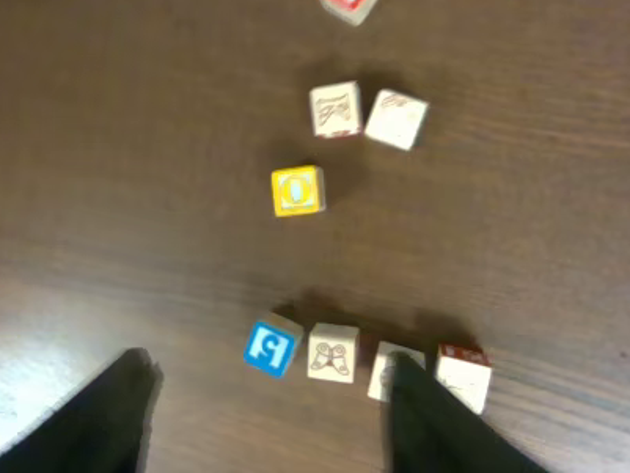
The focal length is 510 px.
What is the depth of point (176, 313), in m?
0.399
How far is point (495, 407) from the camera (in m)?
0.333
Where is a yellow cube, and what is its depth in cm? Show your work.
Location: (297, 183)
Edges: (274, 193), (323, 187)
Size in the image = sqrt((323 - 274)**2 + (193 - 187)**2) = 49 px
Physical size ~ 3.3 cm
Distance from the camera = focal length * physical size / size in the image = 510 * 3.3 / 49 = 34.3 cm
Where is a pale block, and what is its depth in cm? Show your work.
Location: (333, 340)
Edges: (329, 379), (334, 326)
Size in the image = sqrt((334 - 329)**2 + (379 - 326)**2) = 53 px
Physical size ~ 3.4 cm
Distance from the camera = focal length * physical size / size in the image = 510 * 3.4 / 53 = 32.7 cm
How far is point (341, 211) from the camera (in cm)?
36.4
